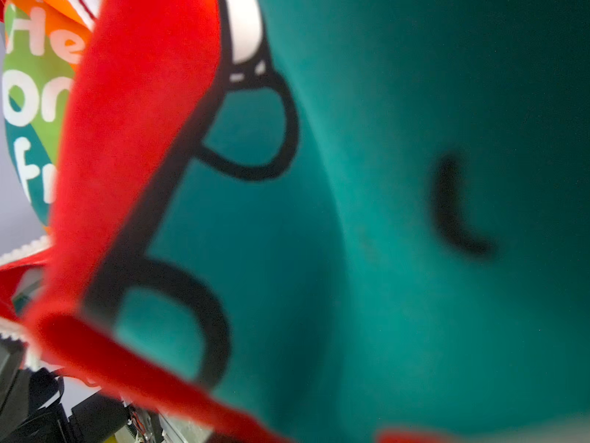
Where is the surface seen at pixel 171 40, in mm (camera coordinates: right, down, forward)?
(-30, -42, 62)

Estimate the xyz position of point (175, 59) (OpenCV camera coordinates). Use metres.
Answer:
(-0.030, -0.038, 0.063)

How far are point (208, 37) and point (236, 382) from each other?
7.8 cm

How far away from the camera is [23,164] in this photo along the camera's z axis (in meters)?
0.157

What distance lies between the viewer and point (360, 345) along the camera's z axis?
0.203 feet

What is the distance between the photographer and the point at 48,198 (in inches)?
6.24

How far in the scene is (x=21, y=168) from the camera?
6.20 inches

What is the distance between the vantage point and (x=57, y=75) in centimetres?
15.1

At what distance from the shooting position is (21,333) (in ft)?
0.425

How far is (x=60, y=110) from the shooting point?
0.498 feet

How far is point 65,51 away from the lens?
0.153m

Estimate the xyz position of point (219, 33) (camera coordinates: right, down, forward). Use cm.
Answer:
(-1.9, -4.4, 6.2)

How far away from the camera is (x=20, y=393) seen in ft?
0.470
